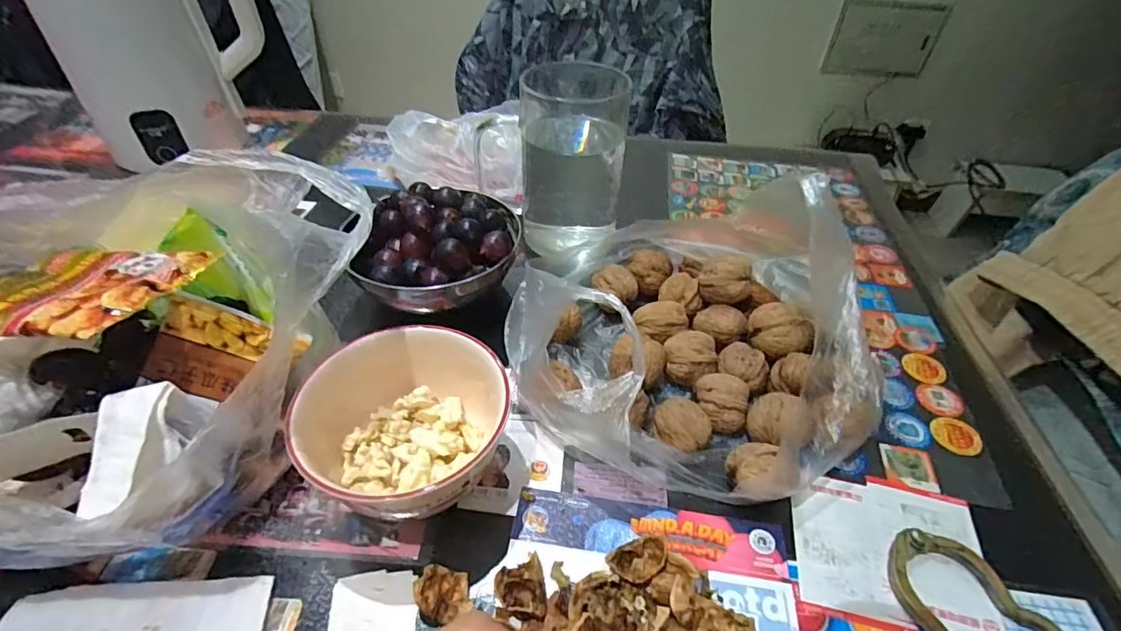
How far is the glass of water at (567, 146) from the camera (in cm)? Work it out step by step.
Edge pixels: (568, 61), (562, 252)
True size ~ 16.6 cm
Size in the image = sqrt((568 - 562)**2 + (252 - 61)**2) = 191 px
Focal length ~ 510 px
Depth = focal length * true size / size in the image = 510 * 16.6 / 191 = 44.3 cm
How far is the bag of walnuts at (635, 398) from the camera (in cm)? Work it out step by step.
Edge pixels: (517, 396), (856, 290)
True size ~ 24.7 cm
Size in the image = sqrt((856 - 517)**2 + (396 - 290)**2) = 355 px
Depth = focal length * true size / size in the image = 510 * 24.7 / 355 = 35.5 cm
